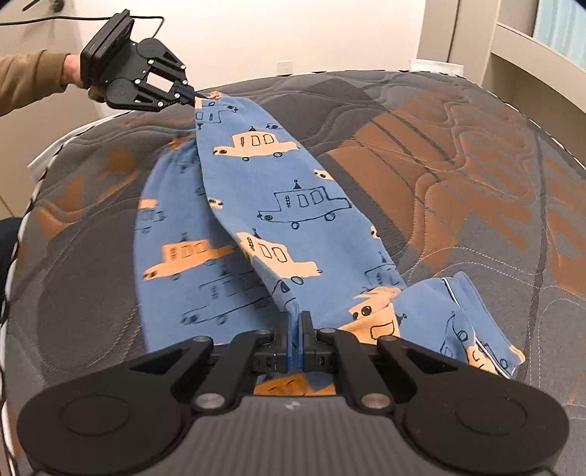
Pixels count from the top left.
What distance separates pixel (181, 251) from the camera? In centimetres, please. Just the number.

29.2

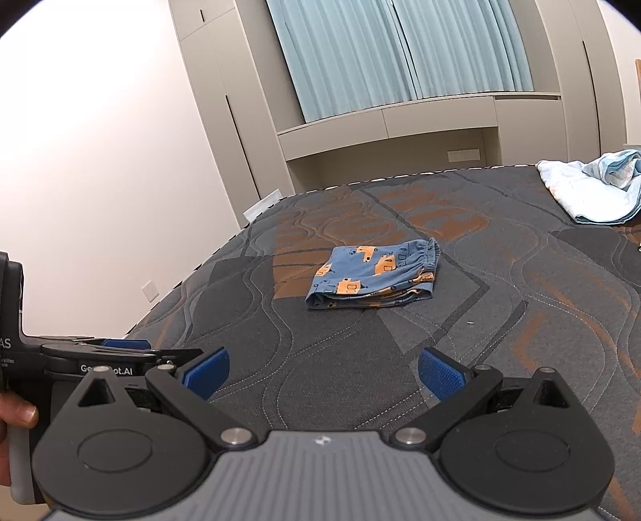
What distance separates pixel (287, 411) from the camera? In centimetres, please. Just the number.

34.0

